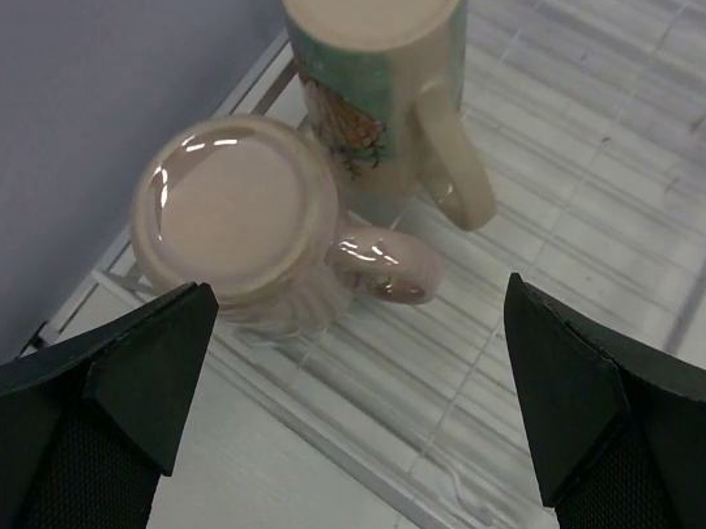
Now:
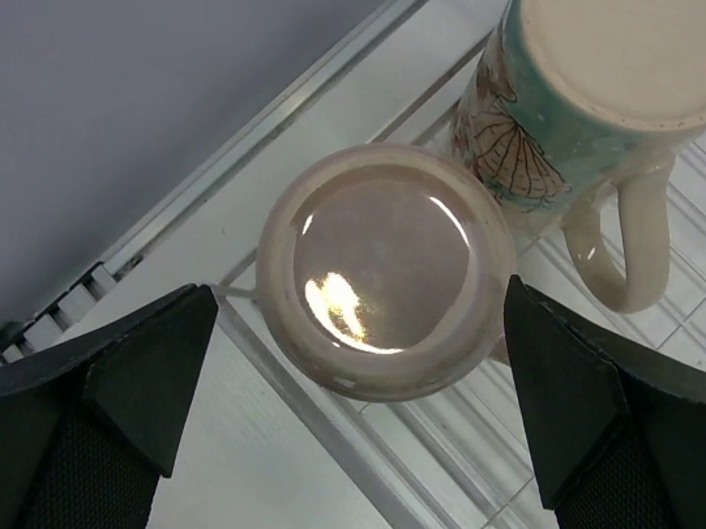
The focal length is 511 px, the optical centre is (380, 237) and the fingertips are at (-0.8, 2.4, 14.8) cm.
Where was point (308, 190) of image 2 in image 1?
[154, 167]
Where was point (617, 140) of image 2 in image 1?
[370, 63]
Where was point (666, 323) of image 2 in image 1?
[531, 240]
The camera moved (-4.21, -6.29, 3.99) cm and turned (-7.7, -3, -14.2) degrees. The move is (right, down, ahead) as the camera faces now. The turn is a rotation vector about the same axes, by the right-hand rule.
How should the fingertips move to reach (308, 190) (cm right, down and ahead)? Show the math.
In image 1: (154, 167)
Lens distortion: small
Without the rotation = (154, 167) rotated by (7.7, 3, 14.2) degrees = (211, 47)
Shift in y = 47 - 190 = -143 px
Pixels from centre = 47 - 237 = -190 px
Depth = (focal length * move down - pixels from centre * move ahead) / shift = (511 * (-6.29) - (-190) * 3.99) / (-143) = (-3214.19 - (-758.1)) / (-143) = -2456.09 / (-143) = 17.2 cm
Right of the camera = (x - centre x) * depth / focal length = (308 - 380) * 17.2 / 511 = -2.4 cm
Down from the camera = (y - centre y) * depth / focal length = (190 - 237) * 17.2 / 511 = -1.6 cm
From the fingertips = (right, down, depth) - fingertips = (-2.4, -1.6, 17.2) - (-0.8, 2.4, 14.8) = (-1.6, -4.0, 2.4) cm
Between the fingers? no
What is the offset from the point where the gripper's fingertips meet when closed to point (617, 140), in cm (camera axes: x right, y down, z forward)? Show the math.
In image 1: (370, 63)
Lens distortion: small
Without the rotation = (370, 63) rotated by (7.7, 3, 14.2) degrees = (451, -11)
Shift in x = 451 - 617 = -166 px
Pixels from centre = 451 - 380 = 71 px
Depth = (focal length * move right - pixels from centre * move ahead) / shift = (511 * (-4.21) - 71 * 3.99) / (-166) = (-2151.31 - 283.29) / (-166) = -2434.6 / (-166) = 14.7 cm
Right of the camera = (x - centre x) * depth / focal length = (617 - 380) * 14.7 / 511 = 6.8 cm
Down from the camera = (y - centre y) * depth / focal length = (140 - 237) * 14.7 / 511 = -2.8 cm
From the fingertips = (right, down, depth) - fingertips = (6.8, -2.8, 14.7) - (-0.8, 2.4, 14.8) = (7.6, -5.2, -0.1) cm
Between the fingers? no
